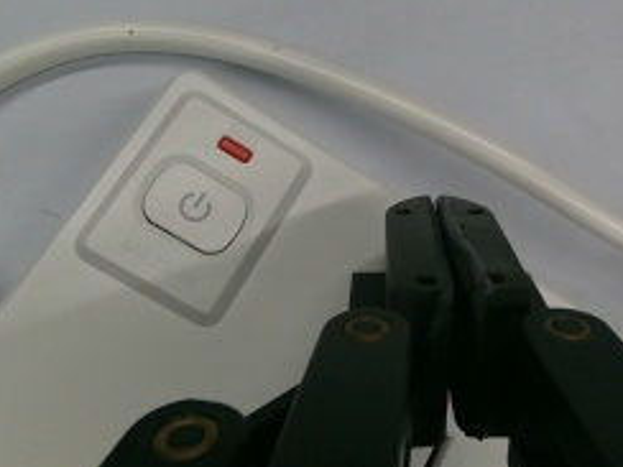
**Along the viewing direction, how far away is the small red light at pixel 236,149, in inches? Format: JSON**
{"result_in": 4.4}

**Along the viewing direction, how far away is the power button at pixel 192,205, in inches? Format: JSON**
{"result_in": 4.3}

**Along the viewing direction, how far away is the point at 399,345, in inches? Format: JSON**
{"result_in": 2.7}

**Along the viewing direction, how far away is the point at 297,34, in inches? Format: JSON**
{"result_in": 5.8}

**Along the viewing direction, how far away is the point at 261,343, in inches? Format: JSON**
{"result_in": 4.2}

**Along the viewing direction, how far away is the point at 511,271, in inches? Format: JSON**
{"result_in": 3.1}

